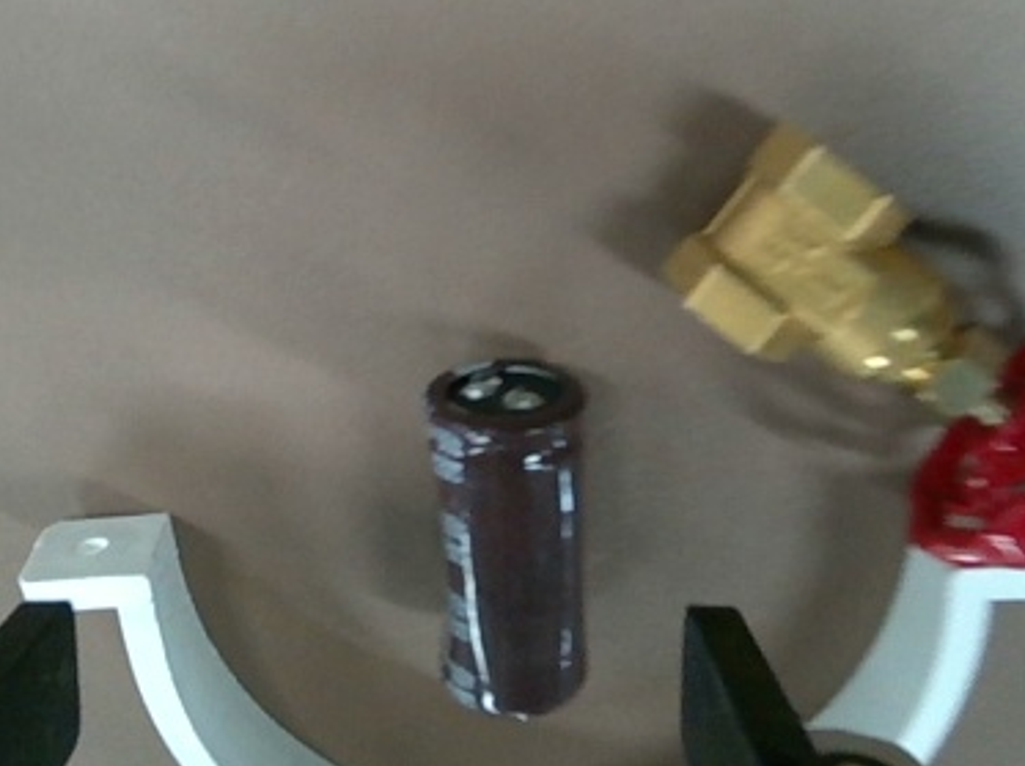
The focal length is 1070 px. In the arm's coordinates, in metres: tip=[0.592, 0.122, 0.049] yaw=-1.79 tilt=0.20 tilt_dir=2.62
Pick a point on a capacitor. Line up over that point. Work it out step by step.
Capacitor: at (507, 437)
Going straight down, the gripper lands at: (411, 494)
Gap right in the image ~ 0.020 m
Gap up in the image ~ 0.025 m
Image right, in the arm's axes = (cos(yaw), sin(yaw)) = (cos(-1.79), sin(-1.79)) = (-0.217, -0.976)
Image up, in the arm's axes = (-sin(yaw), cos(yaw)) = (0.976, -0.217)
Move = gap right * image right + gap up * image up = 0.020 * (-0.217, -0.976) + 0.025 * (0.976, -0.217) = (0.020, -0.025) m
Goal = tip + move = (0.592, 0.122) + (0.020, -0.025) = (0.612, 0.097) m
Length of the move = sqrt(0.020**2 + (-0.025)**2) = 0.032 m
Lined up before the move (within 0.02 m)? 0.032 >= 0.02, so no
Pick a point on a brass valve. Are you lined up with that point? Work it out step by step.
Brass valve: at (801, 264)
Going straight down, the gripper lands at: (411, 494)
Gap right in the image ~ 0.068 m
Gap up in the image ~ 0.056 m
Image right, in the arm's axes = (cos(yaw), sin(yaw)) = (cos(-1.79), sin(-1.79)) = (-0.217, -0.976)
Image up, in the arm's axes = (-sin(yaw), cos(yaw)) = (0.976, -0.217)
Move = gap right * image right + gap up * image up = 0.068 * (-0.217, -0.976) + 0.056 * (0.976, -0.217) = (0.040, -0.079) m
Goal = tip + move = (0.592, 0.122) + (0.040, -0.079) = (0.632, 0.043) m
Length of the move = sqrt(0.040**2 + (-0.079)**2) = 0.089 m
Lined up (within 0.02 m)? 0.089 >= 0.02, so no
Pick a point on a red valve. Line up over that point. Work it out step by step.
Red valve: at (996, 487)
Going straight down, the gripper lands at: (411, 494)
Gap right in the image ~ 0.096 m
Gap up in the image ~ 0.023 m
Image right, in the arm's axes = (cos(yaw), sin(yaw)) = (cos(-1.79), sin(-1.79)) = (-0.217, -0.976)
Image up, in the arm's axes = (-sin(yaw), cos(yaw)) = (0.976, -0.217)
Move = gap right * image right + gap up * image up = 0.096 * (-0.217, -0.976) + 0.023 * (0.976, -0.217) = (0.002, -0.099) m
Goal = tip + move = (0.592, 0.122) + (0.002, -0.099) = (0.594, 0.023) m
Length of the move = sqrt(0.002**2 + (-0.099)**2) = 0.099 m
Lined up before the move (within 0.02 m)? 0.099 >= 0.02, so no
